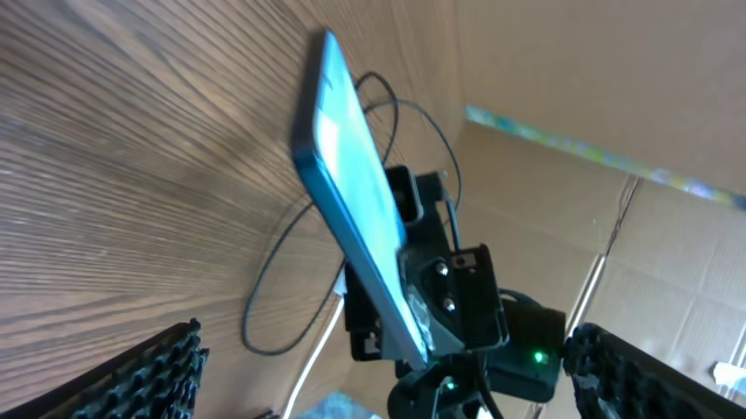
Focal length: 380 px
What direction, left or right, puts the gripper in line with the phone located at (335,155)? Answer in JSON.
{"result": "left"}
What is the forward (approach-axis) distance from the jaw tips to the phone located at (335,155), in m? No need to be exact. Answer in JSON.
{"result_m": 0.03}
